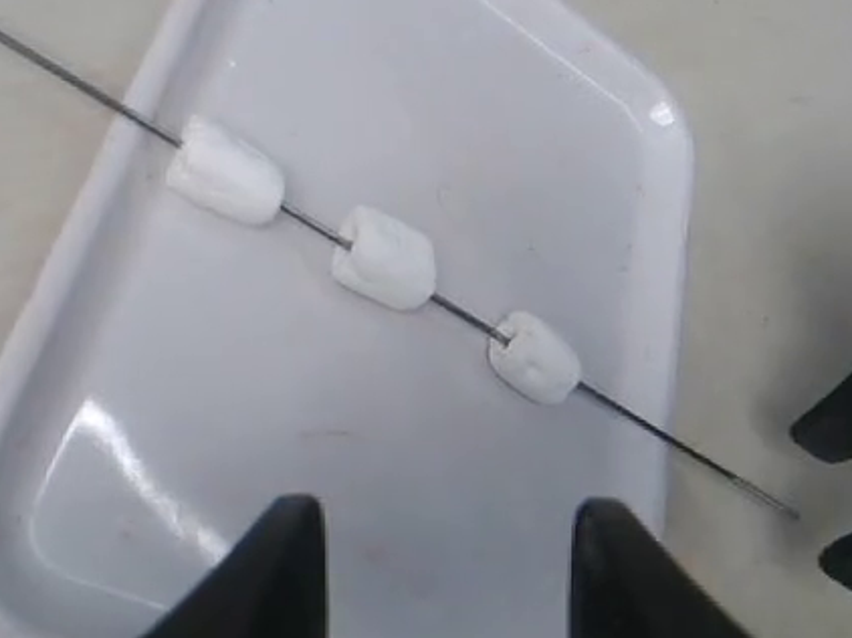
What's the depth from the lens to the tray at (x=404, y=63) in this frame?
Roughly 31.5 centimeters
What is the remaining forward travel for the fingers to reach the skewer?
Roughly 14.6 centimeters
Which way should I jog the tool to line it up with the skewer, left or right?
Left
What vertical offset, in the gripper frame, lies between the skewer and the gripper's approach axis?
4.0 centimeters up
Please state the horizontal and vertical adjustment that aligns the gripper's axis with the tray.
1.4 centimeters left, 3.2 centimeters up
